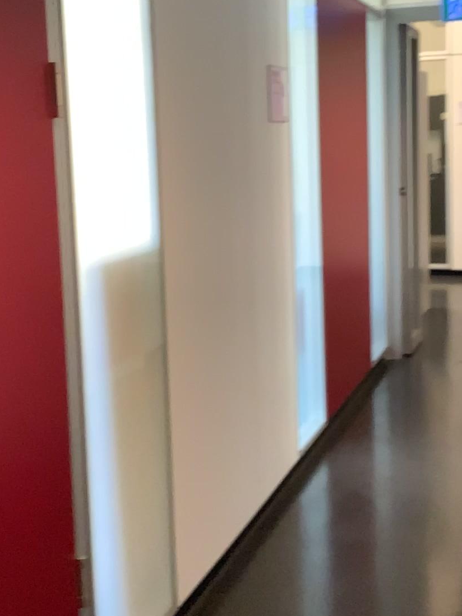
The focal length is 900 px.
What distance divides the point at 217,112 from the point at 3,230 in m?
1.23

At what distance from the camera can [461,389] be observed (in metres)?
4.96

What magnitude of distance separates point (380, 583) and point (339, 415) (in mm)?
1717

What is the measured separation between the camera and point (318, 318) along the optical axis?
416 cm

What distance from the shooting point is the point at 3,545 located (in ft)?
6.23

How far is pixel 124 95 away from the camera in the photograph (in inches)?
91.4

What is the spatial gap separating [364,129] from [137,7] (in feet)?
8.88

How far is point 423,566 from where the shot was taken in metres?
3.03

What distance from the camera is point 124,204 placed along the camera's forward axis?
2.35m

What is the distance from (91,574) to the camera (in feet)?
7.38

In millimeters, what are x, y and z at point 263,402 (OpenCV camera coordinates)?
(124, 355, 3454)

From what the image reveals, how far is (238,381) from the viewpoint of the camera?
318 centimetres

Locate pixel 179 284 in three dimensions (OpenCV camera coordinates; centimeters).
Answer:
(-15, -7, 268)

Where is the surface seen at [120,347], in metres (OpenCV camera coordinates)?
(-0.28, 0.10, 2.36)

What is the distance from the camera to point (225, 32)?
294 cm

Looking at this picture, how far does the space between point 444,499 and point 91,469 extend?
1789mm
